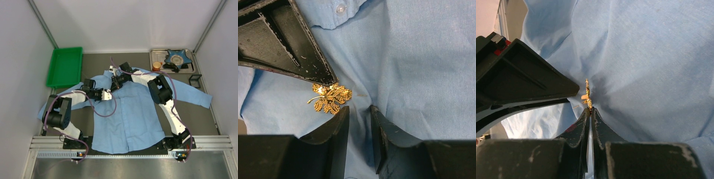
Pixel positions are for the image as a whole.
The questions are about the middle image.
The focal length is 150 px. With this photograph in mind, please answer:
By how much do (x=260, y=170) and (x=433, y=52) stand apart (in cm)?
12.5

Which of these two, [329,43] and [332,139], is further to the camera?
[329,43]

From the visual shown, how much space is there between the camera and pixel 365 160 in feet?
0.505

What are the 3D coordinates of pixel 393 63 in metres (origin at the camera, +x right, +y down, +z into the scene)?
(0.032, -0.023, 0.131)

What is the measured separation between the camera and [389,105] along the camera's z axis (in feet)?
0.447

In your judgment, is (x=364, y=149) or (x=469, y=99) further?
(x=364, y=149)

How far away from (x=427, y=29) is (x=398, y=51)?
0.027 m

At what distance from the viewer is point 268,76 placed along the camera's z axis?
0.202 meters

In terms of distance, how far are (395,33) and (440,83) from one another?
0.180 feet

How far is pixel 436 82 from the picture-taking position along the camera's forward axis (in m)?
0.120

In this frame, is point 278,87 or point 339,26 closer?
point 339,26

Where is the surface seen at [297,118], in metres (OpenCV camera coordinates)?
(-0.078, 0.038, 0.196)

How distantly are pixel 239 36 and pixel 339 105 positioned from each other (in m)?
0.099

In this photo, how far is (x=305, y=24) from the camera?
0.113 meters

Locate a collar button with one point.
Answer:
(340, 9)

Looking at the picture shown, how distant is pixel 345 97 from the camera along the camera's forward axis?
0.152 metres

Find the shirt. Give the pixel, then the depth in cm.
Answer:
(418, 55), 12.2 cm

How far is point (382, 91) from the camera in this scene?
13.6 centimetres

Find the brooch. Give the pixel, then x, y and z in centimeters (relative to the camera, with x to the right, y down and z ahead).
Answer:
[329,98], at (-2.8, 0.9, 15.7)

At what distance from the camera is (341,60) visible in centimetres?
14.8
